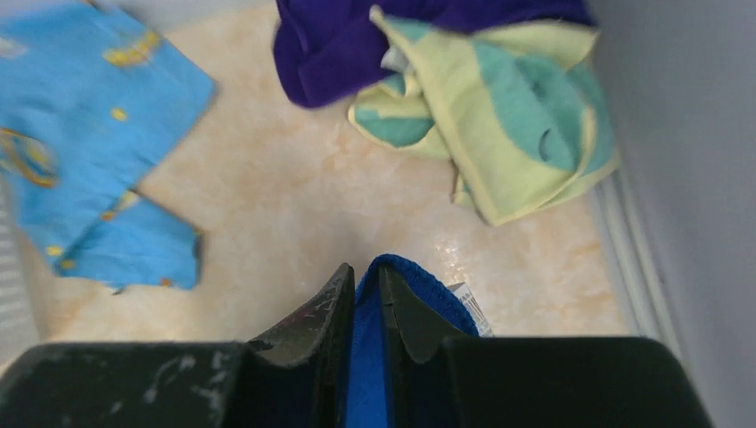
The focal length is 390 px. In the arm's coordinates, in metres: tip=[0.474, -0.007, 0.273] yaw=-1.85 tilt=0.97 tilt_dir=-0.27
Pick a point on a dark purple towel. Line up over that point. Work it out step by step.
Dark purple towel: at (329, 45)
Going straight down, the gripper lands at: (376, 261)
Offset right in the picture ~ -0.042 m
Offset up in the picture ~ 0.194 m
Picture right, in the arm's axes = (cos(yaw), sin(yaw)) = (cos(-1.85), sin(-1.85)) = (-0.276, -0.961)
Picture up, in the arm's axes = (-sin(yaw), cos(yaw)) = (0.961, -0.276)
Move = offset right * picture right + offset up * picture up = -0.042 * (-0.276, -0.961) + 0.194 * (0.961, -0.276) = (0.198, -0.013) m
Goal = tip + move = (0.474, -0.007) + (0.198, -0.013) = (0.672, -0.020) m
Distance to move = sqrt(0.198**2 + (-0.013)**2) = 0.198 m
Lined up before moving (within 0.02 m)? 0.198 >= 0.02, so no
